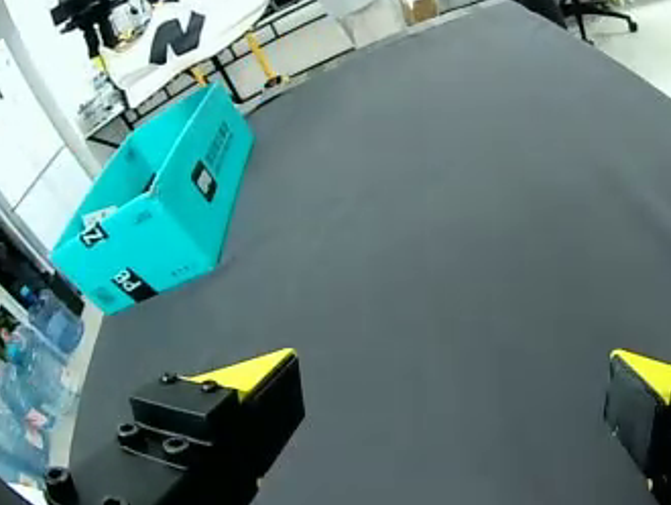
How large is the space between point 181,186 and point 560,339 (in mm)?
533

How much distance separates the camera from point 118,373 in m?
0.583

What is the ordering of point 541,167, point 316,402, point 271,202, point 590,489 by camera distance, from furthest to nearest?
point 271,202 → point 541,167 → point 316,402 → point 590,489

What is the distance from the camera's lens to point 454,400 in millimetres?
328

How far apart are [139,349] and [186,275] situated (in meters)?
0.137

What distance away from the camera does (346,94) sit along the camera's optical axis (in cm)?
85.7

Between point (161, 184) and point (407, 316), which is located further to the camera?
point (161, 184)

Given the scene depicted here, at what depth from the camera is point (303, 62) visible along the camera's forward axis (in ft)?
10.730

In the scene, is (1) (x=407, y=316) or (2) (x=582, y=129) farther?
(2) (x=582, y=129)

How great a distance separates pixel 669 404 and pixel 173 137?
1004 mm

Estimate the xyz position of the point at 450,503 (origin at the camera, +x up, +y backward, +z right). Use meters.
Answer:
(-0.190, -0.274, 0.071)

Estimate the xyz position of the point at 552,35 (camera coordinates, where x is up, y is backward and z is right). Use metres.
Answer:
(0.412, -0.662, 0.395)

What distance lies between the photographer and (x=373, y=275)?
469 mm

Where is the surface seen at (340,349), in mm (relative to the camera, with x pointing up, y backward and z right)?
(-96, -423, 2)

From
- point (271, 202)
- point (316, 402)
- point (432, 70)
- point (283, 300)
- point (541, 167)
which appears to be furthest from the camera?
point (432, 70)

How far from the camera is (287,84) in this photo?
3.582 ft

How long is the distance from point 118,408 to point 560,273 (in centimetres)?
58.8

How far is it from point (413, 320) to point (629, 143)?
0.324 m

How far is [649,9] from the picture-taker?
1948 millimetres

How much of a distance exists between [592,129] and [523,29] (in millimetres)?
422

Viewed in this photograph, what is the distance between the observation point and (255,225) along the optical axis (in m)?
0.660

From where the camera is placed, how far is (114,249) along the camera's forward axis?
0.604 meters

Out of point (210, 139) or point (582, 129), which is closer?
point (582, 129)
